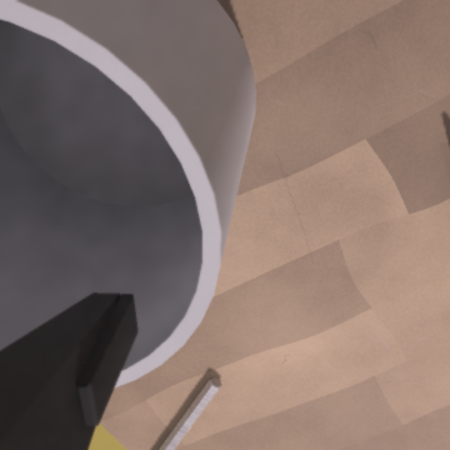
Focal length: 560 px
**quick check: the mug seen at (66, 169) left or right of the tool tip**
left

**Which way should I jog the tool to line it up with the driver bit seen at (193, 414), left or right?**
left

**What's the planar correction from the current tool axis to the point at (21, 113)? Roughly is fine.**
left: 8 cm, up: 2 cm

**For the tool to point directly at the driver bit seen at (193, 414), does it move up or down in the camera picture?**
down

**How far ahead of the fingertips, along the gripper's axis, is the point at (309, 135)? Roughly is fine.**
approximately 8 cm

